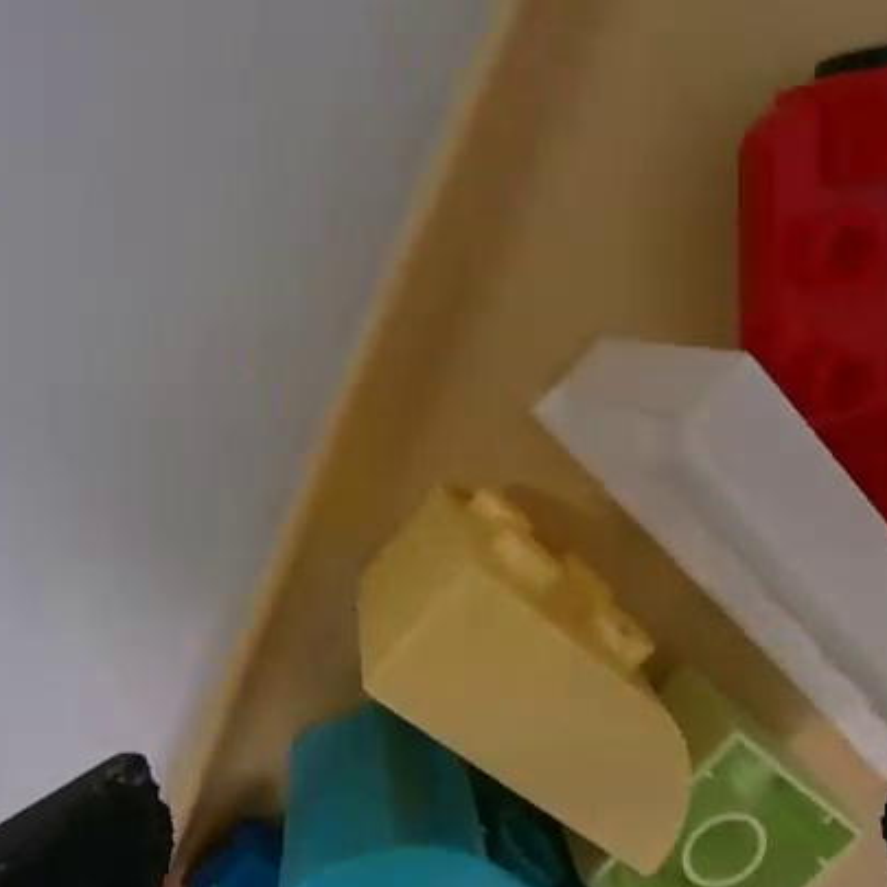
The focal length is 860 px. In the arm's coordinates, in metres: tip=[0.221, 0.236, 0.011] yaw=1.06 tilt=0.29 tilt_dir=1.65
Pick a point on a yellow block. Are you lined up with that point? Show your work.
Yellow block: pixel (522, 686)
Where the gripper would land: (504, 761)
Error right in the image: about 0.002 m
Error up in the image: about 0.009 m
Image right, in the arm's axes = (cos(yaw), sin(yaw)) = (cos(1.06), sin(1.06)) = (0.489, 0.872)
Image up, in the arm's axes = (-sin(yaw), cos(yaw)) = (-0.872, 0.489)
Move = error right * image right + error up * image up = 0.002 * (0.489, 0.872) + 0.009 * (-0.872, 0.489) = (-0.007, 0.006) m
Goal = tip + move = (0.221, 0.236) + (-0.007, 0.006) = (0.214, 0.242) m
Distance to move = sqrt((-0.007)^2 + 0.006^2) = 0.009 m
Lined up (within 0.02 m)? 0.009 < 0.02, so yes
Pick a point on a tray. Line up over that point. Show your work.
Tray: pixel (634, 206)
Where the gripper would land: (504, 761)
Error right in the image: about 0.025 m
Error up in the image: about 0.063 m
Image right, in the arm's axes = (cos(yaw), sin(yaw)) = (cos(1.06), sin(1.06)) = (0.489, 0.872)
Image up, in the arm's axes = (-sin(yaw), cos(yaw)) = (-0.872, 0.489)
Move = error right * image right + error up * image up = 0.025 * (0.489, 0.872) + 0.063 * (-0.872, 0.489) = (-0.043, 0.053) m
Goal = tip + move = (0.221, 0.236) + (-0.043, 0.053) = (0.178, 0.289) m
Distance to move = sqrt((-0.043)^2 + 0.053^2) = 0.068 m
Already lined up (within 0.02 m)? 0.068 >= 0.02, so no
